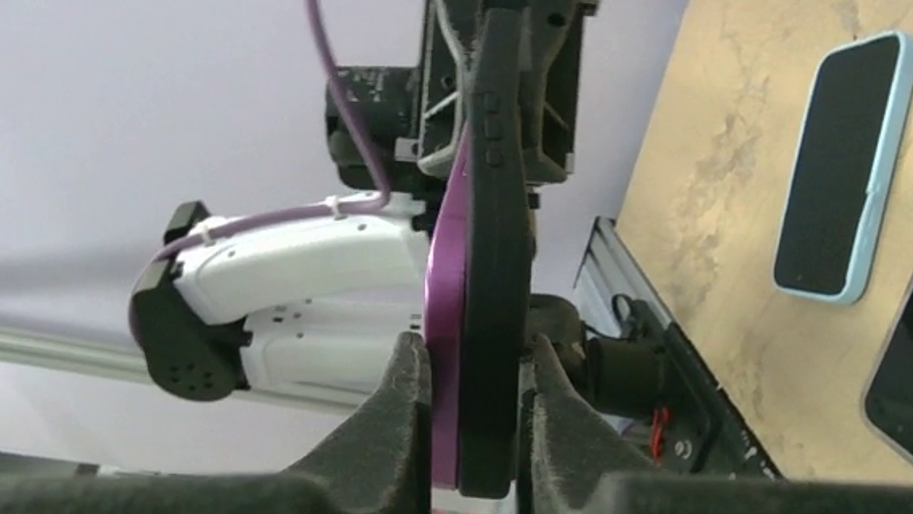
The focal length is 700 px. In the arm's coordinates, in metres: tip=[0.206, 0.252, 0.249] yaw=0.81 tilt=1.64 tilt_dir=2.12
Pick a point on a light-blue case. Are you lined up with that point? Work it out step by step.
Light-blue case: at (907, 65)
Spot straight below the gripper: right of the picture
Error right in the picture ≈ 0.031 m (as if seen from straight overhead; perspective puts the point's pixel left of the landing spot)
Error up in the picture ≈ 0.248 m
Picture right, in the arm's axes = (cos(yaw), sin(yaw)) = (cos(0.81), sin(0.81)) = (0.689, 0.724)
Picture up, in the arm's axes = (-sin(yaw), cos(yaw)) = (-0.724, 0.689)
Move = error right * picture right + error up * picture up = 0.031 * (0.689, 0.724) + 0.248 * (-0.724, 0.689) = (-0.158, 0.193) m
New position = tip + move = (0.206, 0.252) + (-0.158, 0.193) = (0.048, 0.445) m
Distance to move = sqrt((-0.158)^2 + 0.193^2) = 0.249 m
Lined up (within 0.02 m)? 0.249 >= 0.02, so no
